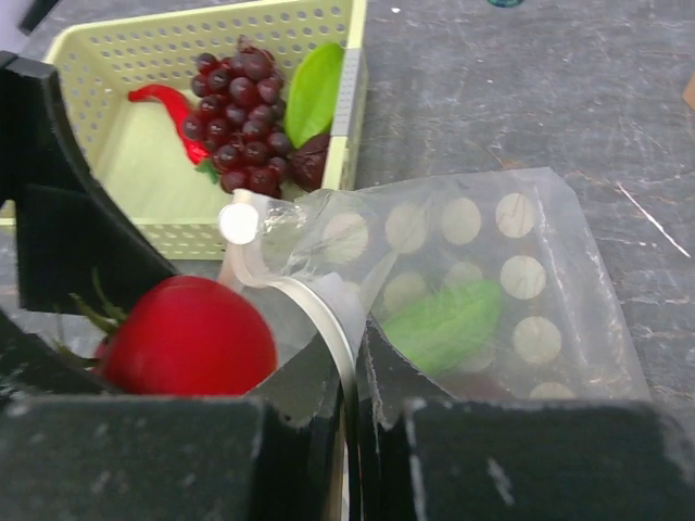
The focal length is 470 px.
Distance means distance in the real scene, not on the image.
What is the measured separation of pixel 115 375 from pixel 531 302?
0.786 feet

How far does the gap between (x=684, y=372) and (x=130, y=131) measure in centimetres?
51.1

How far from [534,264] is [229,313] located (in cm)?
21.3

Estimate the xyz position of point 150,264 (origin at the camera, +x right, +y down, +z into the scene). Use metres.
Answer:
(-0.083, 0.002, 0.199)

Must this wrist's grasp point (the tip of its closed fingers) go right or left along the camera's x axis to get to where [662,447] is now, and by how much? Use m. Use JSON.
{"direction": "right", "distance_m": 0.021}

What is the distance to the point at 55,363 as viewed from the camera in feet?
0.39

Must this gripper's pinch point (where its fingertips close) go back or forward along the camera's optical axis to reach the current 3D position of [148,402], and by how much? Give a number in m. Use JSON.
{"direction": "back", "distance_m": 0.115}

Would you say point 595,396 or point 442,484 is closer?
point 442,484

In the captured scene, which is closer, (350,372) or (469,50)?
(350,372)

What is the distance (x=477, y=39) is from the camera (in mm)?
423

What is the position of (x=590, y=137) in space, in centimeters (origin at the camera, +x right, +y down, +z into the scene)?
(18.7, -9.5, 35.6)

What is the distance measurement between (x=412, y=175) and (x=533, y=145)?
0.10 meters

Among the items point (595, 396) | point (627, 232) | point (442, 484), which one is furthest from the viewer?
point (627, 232)

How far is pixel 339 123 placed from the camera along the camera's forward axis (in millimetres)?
312

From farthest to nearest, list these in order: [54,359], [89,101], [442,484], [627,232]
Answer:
[89,101] → [627,232] → [54,359] → [442,484]

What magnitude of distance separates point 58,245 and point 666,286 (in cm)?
34.2

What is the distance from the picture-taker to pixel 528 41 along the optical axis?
40.9 centimetres

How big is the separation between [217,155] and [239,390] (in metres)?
0.25

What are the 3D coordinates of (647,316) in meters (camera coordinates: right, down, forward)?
(0.192, 0.036, 0.295)

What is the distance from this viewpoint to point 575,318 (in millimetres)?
293

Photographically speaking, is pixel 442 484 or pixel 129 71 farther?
pixel 129 71

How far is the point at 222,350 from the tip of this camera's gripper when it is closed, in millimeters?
48

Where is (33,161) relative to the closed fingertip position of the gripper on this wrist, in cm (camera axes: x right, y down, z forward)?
(-11.4, -5.3, 2.0)

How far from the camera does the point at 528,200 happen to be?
0.33 meters

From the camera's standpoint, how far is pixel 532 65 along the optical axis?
1.301 ft

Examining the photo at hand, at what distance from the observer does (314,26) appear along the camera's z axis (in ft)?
1.29

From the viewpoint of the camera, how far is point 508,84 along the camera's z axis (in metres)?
0.40
